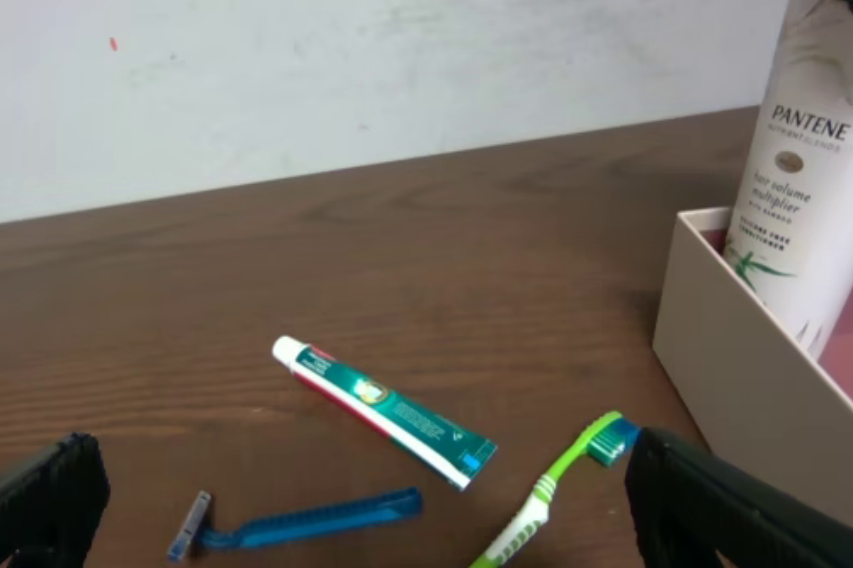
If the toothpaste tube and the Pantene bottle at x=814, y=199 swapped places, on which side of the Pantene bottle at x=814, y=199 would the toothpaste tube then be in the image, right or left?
right

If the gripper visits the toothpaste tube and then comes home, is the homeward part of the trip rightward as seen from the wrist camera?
no

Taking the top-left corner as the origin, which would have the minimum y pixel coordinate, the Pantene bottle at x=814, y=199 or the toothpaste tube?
the Pantene bottle

